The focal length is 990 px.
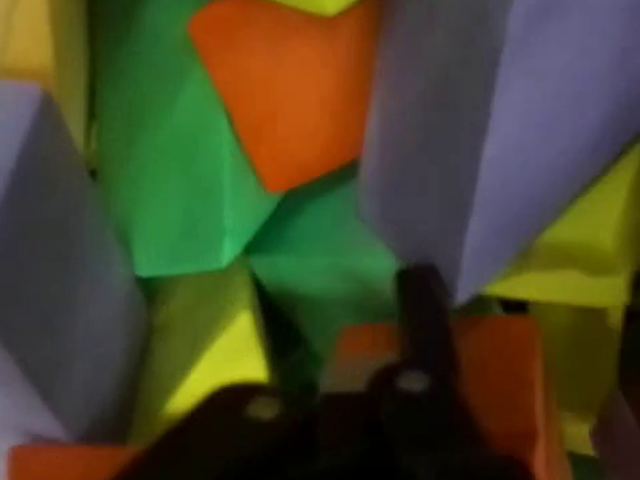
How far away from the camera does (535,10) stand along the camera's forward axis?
0.136 meters

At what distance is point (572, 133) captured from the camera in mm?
150

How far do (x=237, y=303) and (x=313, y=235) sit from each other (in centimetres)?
1.9

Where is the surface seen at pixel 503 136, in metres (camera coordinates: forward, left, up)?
(0.146, -0.027, 0.015)

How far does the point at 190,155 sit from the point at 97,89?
21 mm

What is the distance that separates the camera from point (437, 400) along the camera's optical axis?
0.121 meters

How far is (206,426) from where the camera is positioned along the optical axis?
0.372 ft

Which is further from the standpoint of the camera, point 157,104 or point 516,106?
point 157,104

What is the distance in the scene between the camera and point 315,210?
0.181m

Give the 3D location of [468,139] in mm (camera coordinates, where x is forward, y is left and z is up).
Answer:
(148, -23, 15)

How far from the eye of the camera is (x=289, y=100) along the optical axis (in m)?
0.163

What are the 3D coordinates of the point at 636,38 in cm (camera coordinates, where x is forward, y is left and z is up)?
(14.3, -4.7, 3.0)

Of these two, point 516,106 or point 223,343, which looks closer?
point 516,106

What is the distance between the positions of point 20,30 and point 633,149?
3.90 inches

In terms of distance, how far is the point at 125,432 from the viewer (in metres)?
0.181

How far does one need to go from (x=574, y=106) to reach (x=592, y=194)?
2.0 cm

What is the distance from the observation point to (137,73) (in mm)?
173

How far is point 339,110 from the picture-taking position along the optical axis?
0.165 metres

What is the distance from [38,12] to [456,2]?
0.211 feet
